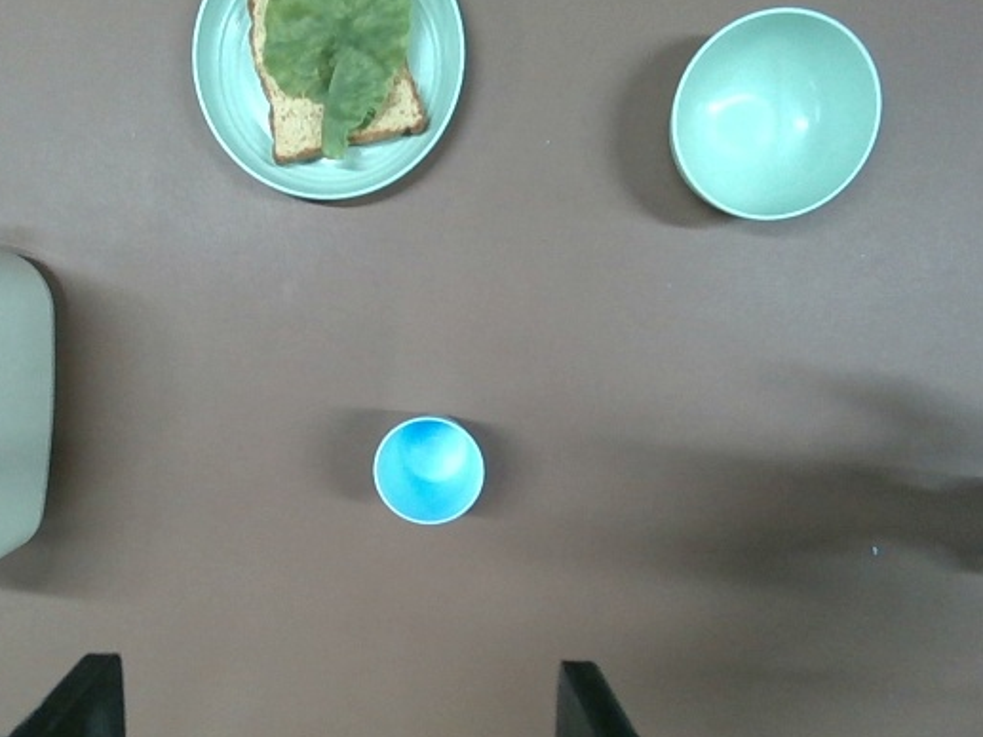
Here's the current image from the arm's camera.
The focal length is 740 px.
Input: Confirm or deny: the pale green bowl at pixel 776,101 is wider than 200 millimeters.
Output: No.
Input: Guess how far the plate at pixel 232,99 is from the lens. I need it in millimeters. No need to be exact.
Output: 555
